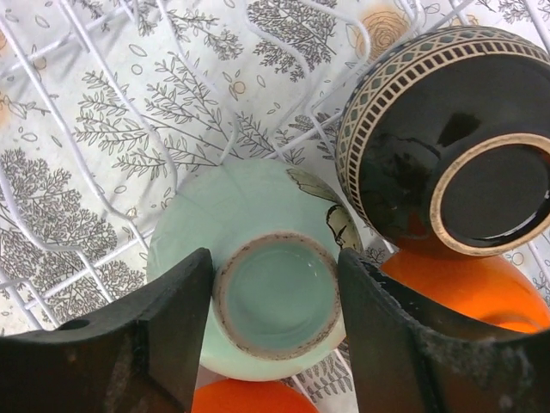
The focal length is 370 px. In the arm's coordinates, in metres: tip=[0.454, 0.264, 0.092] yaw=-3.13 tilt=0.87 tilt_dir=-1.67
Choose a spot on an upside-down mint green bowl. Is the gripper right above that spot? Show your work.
Upside-down mint green bowl: pixel (253, 215)
Going straight down, the gripper lands at: (274, 256)
Gap right in the picture: about -0.008 m
Gap up in the picture: about 0.016 m
Picture right, in the arm's axes = (cos(yaw), sin(yaw)) = (cos(-3.13), sin(-3.13)) = (-1.000, -0.012)
Picture up, in the arm's axes = (-sin(yaw), cos(yaw)) = (0.012, -1.000)
Move = gap right * picture right + gap up * picture up = -0.008 * (-1.000, -0.012) + 0.016 * (0.012, -1.000) = (0.008, -0.016) m
Goal = tip + move = (0.454, 0.264) + (0.008, -0.016) = (0.462, 0.248) m
Length of the move = sqrt(0.008^2 + (-0.016)^2) = 0.018 m
Lined up (within 0.02 m)? 0.018 < 0.02, so yes
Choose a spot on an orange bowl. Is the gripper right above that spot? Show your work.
Orange bowl: pixel (476, 288)
Going straight down, the gripper lands at: (274, 256)
Gap right in the picture: about 0.104 m
Gap up in the picture: about -0.022 m
Picture right, in the arm's axes = (cos(yaw), sin(yaw)) = (cos(-3.13), sin(-3.13)) = (-1.000, -0.012)
Picture up, in the arm's axes = (-sin(yaw), cos(yaw)) = (0.012, -1.000)
Move = gap right * picture right + gap up * picture up = 0.104 * (-1.000, -0.012) + (-0.022) * (0.012, -1.000) = (-0.104, 0.021) m
Goal = tip + move = (0.454, 0.264) + (-0.104, 0.021) = (0.350, 0.285) m
Length of the move = sqrt((-0.104)^2 + 0.021^2) = 0.106 m
Lined up (within 0.02 m)? 0.106 >= 0.02, so no
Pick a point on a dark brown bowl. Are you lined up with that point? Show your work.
Dark brown bowl: pixel (467, 138)
Going straight down, the gripper lands at: (274, 256)
Gap right in the picture: about 0.072 m
Gap up in the picture: about 0.045 m
Picture right, in the arm's axes = (cos(yaw), sin(yaw)) = (cos(-3.13), sin(-3.13)) = (-1.000, -0.012)
Picture up, in the arm's axes = (-sin(yaw), cos(yaw)) = (0.012, -1.000)
Move = gap right * picture right + gap up * picture up = 0.072 * (-1.000, -0.012) + 0.045 * (0.012, -1.000) = (-0.071, -0.046) m
Goal = tip + move = (0.454, 0.264) + (-0.071, -0.046) = (0.383, 0.218) m
Length of the move = sqrt((-0.071)^2 + (-0.046)^2) = 0.085 m
Lined up (within 0.02 m)? 0.085 >= 0.02, so no
